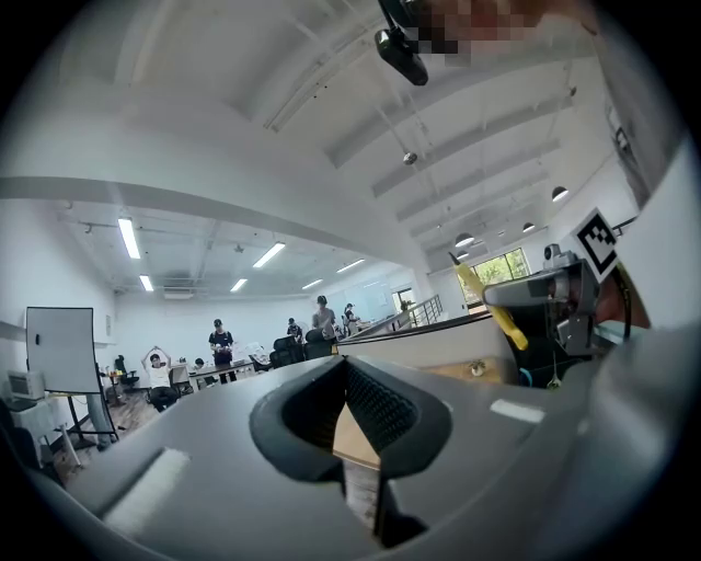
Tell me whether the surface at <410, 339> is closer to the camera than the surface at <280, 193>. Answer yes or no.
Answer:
yes
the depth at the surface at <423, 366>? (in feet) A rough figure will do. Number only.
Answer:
3
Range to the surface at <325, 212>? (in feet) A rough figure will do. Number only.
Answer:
6
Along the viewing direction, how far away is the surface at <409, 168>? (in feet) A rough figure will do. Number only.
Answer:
11
